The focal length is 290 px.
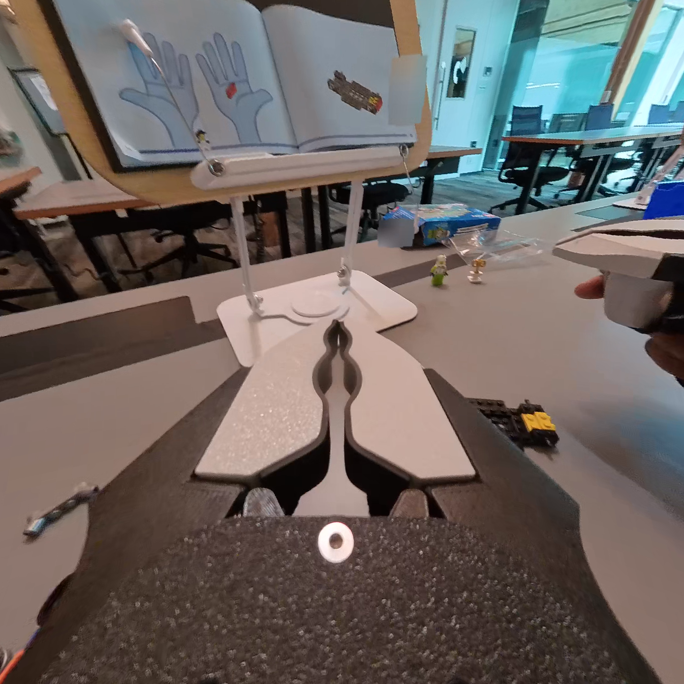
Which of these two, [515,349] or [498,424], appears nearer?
[498,424]

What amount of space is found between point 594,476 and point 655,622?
75 mm

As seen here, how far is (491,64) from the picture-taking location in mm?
4750

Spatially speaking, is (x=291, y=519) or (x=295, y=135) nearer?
(x=291, y=519)

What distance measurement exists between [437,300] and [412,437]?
35.0 centimetres

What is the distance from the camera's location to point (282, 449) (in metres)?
0.068

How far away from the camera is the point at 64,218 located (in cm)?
357.3

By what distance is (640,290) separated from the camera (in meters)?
0.181

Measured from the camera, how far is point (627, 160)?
11.133 ft

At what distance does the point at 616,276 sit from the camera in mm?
187

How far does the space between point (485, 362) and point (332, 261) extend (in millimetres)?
314

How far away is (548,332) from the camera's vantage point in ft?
1.080

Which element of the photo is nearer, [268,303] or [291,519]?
[291,519]

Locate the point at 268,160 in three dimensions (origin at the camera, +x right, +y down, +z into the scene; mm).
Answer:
(-58, -142, 227)

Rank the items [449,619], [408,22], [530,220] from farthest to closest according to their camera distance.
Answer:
[530,220]
[408,22]
[449,619]

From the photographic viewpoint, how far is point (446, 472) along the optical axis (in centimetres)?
6.5

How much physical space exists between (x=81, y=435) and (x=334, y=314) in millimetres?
258

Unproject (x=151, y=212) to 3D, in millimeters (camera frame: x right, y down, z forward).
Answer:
(-998, -676, 1521)

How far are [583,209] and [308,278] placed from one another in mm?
861

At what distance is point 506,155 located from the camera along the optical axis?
303.5 centimetres

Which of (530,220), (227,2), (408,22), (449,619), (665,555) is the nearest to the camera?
(449,619)

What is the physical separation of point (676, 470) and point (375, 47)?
16.68 inches

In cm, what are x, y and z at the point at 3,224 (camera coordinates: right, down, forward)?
(-141.2, -49.1, 120.8)
